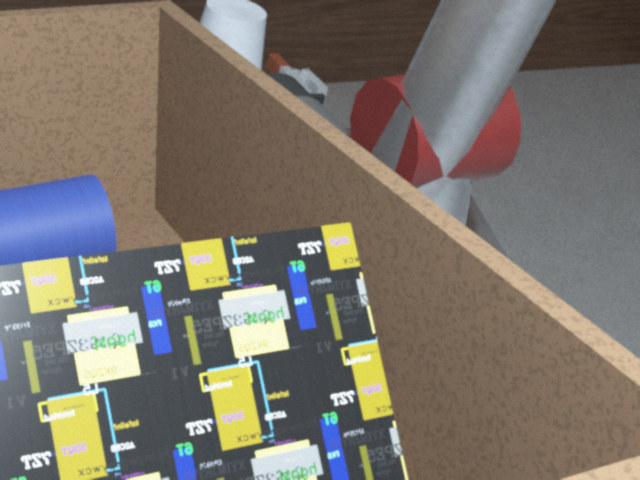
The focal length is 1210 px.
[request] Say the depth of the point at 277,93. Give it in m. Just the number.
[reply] 0.760
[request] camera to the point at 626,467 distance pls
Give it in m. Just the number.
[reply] 0.442
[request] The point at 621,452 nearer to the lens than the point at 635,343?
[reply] yes
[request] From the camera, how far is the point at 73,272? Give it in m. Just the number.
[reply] 0.471
